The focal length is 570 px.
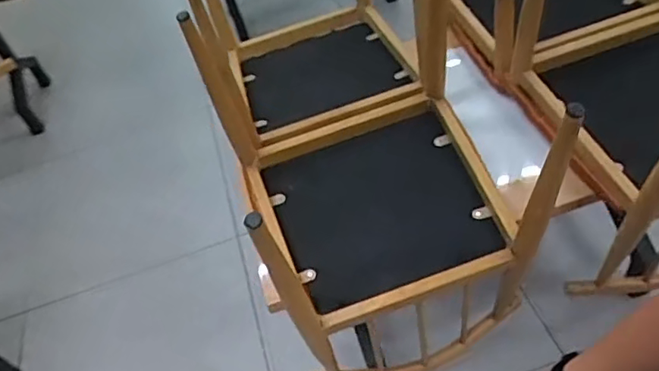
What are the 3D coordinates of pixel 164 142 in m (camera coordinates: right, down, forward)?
(-0.582, -0.154, 1.984)

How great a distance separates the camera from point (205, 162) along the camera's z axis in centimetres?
196.6

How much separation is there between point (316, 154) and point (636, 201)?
1.822 ft

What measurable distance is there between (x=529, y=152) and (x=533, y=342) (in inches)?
21.96

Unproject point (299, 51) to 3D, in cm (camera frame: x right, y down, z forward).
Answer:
(-6.6, -28.7, 120.0)

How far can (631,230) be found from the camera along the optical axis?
103.5 centimetres

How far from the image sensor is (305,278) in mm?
968

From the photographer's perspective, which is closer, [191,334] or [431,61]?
[431,61]

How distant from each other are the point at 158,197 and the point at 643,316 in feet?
5.66

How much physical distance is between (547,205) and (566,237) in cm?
71.4

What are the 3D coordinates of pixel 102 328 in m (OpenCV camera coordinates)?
(-0.750, 0.472, 1.885)

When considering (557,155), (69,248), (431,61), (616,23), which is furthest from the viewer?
(69,248)

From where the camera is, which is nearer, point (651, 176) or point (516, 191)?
point (651, 176)

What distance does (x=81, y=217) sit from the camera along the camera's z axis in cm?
198.4

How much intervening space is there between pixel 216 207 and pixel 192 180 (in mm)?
139

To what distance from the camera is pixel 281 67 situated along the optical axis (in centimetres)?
123.1

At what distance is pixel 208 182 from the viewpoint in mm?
1964

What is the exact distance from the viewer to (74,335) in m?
1.86

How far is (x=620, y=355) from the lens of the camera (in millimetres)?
543

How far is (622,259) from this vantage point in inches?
45.14

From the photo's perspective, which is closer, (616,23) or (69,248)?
(616,23)

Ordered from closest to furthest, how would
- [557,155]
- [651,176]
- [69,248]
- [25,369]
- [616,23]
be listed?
[557,155] → [651,176] → [616,23] → [25,369] → [69,248]

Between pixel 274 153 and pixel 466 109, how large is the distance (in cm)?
41.9
